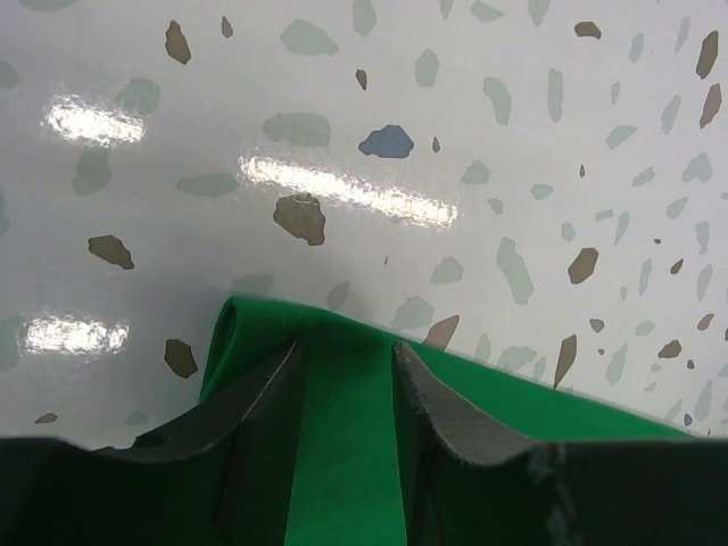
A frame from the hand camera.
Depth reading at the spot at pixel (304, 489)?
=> Around 6.7 inches
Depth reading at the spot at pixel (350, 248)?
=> Around 6.0 inches
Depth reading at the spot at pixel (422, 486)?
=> Around 2.9 inches
